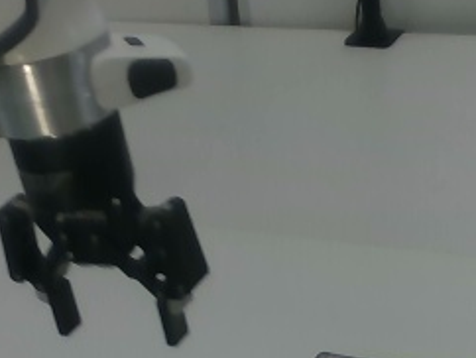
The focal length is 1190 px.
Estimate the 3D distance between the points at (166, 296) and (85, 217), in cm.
7.5
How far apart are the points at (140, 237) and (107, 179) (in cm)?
6.2
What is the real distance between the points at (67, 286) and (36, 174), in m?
0.13
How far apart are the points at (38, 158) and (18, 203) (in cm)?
8.9
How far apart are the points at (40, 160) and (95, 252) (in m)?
0.08
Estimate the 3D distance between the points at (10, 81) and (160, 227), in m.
0.13
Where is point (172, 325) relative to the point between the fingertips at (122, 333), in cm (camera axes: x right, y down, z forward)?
3.6, -0.7, -3.7
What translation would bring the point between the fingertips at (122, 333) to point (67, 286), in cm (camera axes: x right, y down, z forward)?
-4.1, -3.4, 1.2
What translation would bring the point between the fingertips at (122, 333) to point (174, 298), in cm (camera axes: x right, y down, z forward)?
3.8, -2.6, -5.0
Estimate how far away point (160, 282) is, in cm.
79.2
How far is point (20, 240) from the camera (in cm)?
83.5
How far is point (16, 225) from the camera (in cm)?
82.8
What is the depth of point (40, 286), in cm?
84.3
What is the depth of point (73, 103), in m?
0.73
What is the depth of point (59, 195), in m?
0.76
